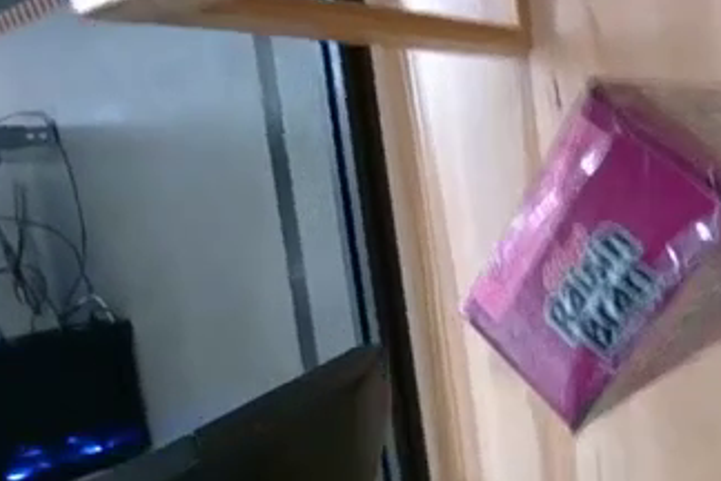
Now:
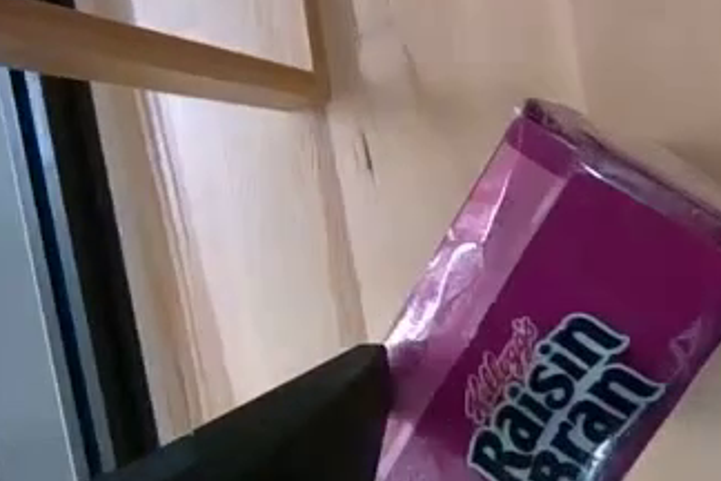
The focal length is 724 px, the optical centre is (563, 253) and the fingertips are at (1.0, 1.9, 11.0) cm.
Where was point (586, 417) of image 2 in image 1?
[614, 295]
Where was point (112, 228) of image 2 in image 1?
[379, 141]
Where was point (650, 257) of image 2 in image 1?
[655, 195]
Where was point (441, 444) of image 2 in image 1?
[530, 304]
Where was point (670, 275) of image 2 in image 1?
[670, 205]
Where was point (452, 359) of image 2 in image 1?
[537, 248]
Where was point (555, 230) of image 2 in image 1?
[604, 170]
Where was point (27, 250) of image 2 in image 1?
[327, 155]
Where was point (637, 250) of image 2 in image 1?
[647, 190]
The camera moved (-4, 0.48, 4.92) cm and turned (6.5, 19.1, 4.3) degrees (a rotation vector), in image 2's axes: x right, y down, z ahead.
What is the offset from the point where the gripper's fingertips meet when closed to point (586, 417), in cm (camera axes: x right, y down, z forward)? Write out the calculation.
Same point in image 1: (614, 295)
Lens distortion: small
With the camera's turn undone = (614, 295) rotated by (-6.5, -19.1, -4.3) degrees = (374, 387)
Parallax in x = 374 − 586 = -212 px
Pixels from centre = 374 − 563 = -189 px
Depth = (focal length × move right − pixels from centre × move ahead) ÷ parallax = (724 × (-4) − (-189) × 4.92) ÷ (-212) = (-2896 − (-929.88)) ÷ (-212) = -1966.12 ÷ (-212) = 9.3 cm
Right of the camera = (x − centre x) × depth ÷ focal length = (586 − 563) × 9.3 ÷ 724 = 0.3 cm
Down from the camera = (y − centre y) × depth ÷ focal length = (417 − 253) × 9.3 ÷ 724 = 2.1 cm
From the fingertips = (right, down, depth) − fingertips = (0.3, 2.1, 9.3) − (1.0, 1.9, 11.0) = (-0.7, 0.2, -1.7) cm
Between the fingers? yes
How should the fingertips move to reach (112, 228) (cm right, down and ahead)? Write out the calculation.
Same point in image 1: (379, 141)
Lens distortion: small, but the shift is too small to rely on once the turn is undone
Depth by eye ≈ 27.0 cm
Right of the camera ≈ -17.0 cm
Down from the camera ≈ -1.0 cm
From the fingertips = (right, down, depth) − fingertips = (-17.0, -1.0, 27.0) − (1.0, 1.9, 11.0) = (-18.0, -2.9, 16.0) cm
Between the fingers? no
